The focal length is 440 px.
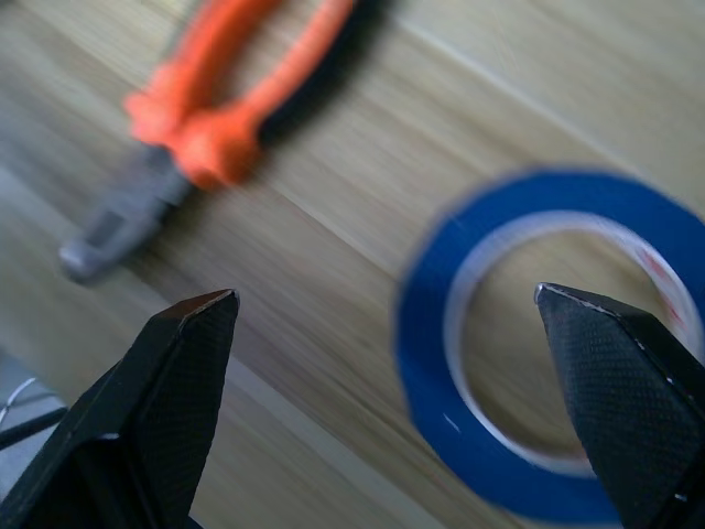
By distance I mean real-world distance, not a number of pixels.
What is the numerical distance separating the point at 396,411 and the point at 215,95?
0.407 feet

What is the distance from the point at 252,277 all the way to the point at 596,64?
131mm

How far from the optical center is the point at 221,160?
5.72 inches

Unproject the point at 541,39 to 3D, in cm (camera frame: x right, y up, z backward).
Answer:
(6.4, 7.4, -14.2)

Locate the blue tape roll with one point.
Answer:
(518, 365)

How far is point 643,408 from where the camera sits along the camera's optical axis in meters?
0.066

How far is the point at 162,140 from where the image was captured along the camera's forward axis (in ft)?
0.476

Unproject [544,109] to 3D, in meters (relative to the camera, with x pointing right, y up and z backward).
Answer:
(0.063, 0.050, -0.138)

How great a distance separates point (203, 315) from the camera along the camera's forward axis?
3.20 inches

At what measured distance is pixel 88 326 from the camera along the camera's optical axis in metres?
0.156

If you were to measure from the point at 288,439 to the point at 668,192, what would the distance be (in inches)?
5.52

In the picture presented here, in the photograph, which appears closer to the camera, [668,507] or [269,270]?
[668,507]

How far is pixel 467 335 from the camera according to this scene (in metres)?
0.136

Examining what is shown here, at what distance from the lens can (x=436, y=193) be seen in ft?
0.465

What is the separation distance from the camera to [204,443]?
0.080m

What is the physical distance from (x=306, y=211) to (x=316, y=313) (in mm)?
35
